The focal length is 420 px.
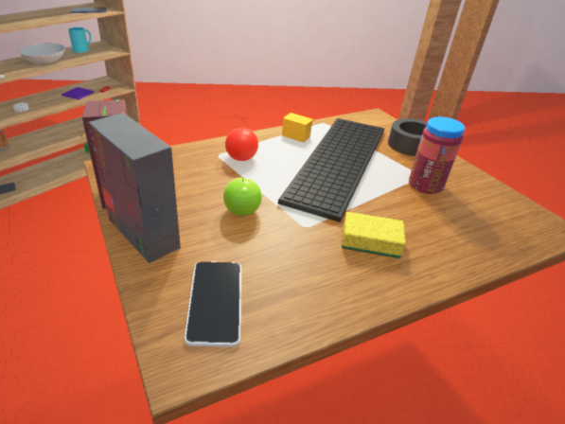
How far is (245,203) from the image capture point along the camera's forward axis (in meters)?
0.763

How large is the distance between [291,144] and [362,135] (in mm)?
182

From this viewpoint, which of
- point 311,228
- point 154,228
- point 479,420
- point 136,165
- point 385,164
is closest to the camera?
point 136,165

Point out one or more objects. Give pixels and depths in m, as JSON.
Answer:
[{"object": "phone", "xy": [215, 305], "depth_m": 0.615}, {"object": "box", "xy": [137, 185], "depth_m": 0.586}, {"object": "sponge", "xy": [374, 235], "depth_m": 0.736}, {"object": "block", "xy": [296, 127], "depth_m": 1.051}]

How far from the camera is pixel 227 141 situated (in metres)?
0.935

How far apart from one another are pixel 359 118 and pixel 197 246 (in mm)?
684

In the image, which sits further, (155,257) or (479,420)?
(479,420)

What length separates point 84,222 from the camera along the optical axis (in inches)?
67.24

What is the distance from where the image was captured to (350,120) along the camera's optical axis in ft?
3.904

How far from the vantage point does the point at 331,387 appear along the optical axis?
122.9 cm

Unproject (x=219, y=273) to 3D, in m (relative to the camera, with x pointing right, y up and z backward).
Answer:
(-0.103, -0.100, -0.666)

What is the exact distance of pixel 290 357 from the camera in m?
0.568

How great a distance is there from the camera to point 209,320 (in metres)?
0.592

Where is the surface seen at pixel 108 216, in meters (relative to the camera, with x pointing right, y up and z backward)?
(-0.327, -0.008, -0.755)

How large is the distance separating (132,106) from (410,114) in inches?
56.77

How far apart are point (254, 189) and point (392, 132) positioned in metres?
0.461

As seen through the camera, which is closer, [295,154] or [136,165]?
[136,165]

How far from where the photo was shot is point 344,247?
751 millimetres
